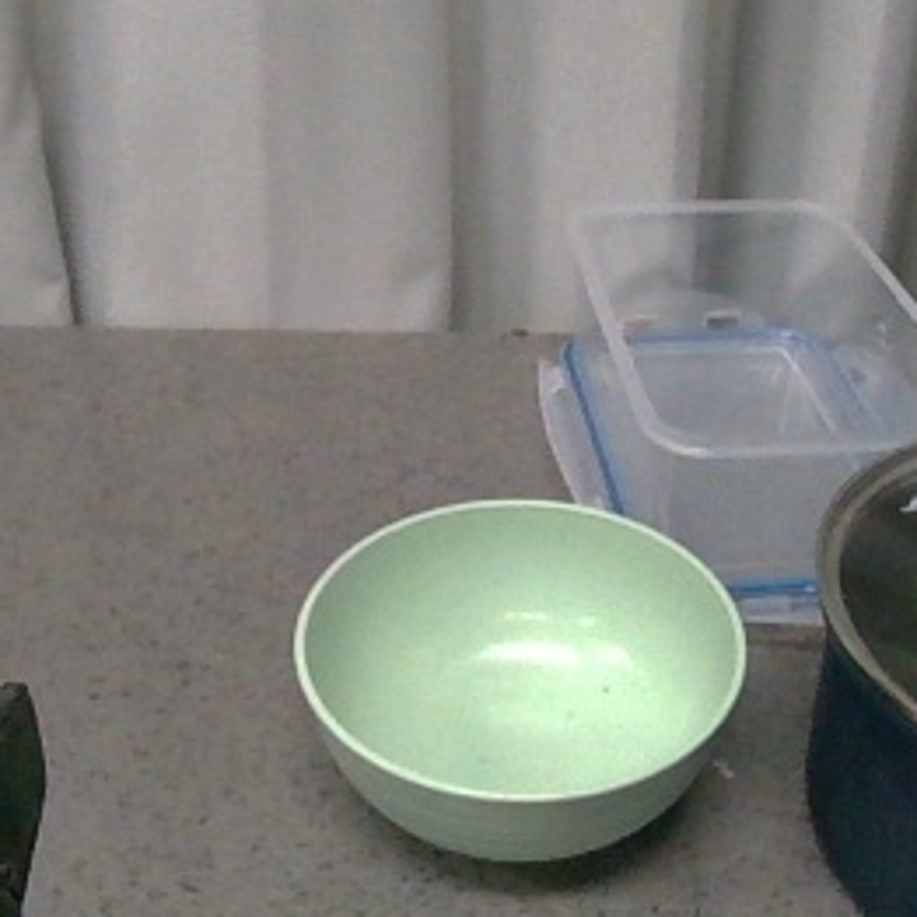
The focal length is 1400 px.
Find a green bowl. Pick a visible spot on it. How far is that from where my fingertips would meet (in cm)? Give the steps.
Where the fingertips would meet: at (586, 719), depth: about 10.0 cm
Green bowl: at (519, 666), depth: about 47.8 cm
Forward = object depth - fingertip depth = 47.8 - 10.0 = 37.8 cm
Right of the fingertips: about 0.7 cm
Down from the fingertips: about 6.7 cm
Distance = sqrt(forward^2 + right^2 + down^2) = sqrt(37.8^2 + 0.7^2 + 6.7^2) = 38.4 cm
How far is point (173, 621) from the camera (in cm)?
51.8
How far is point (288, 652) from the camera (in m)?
0.502
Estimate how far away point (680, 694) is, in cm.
44.4
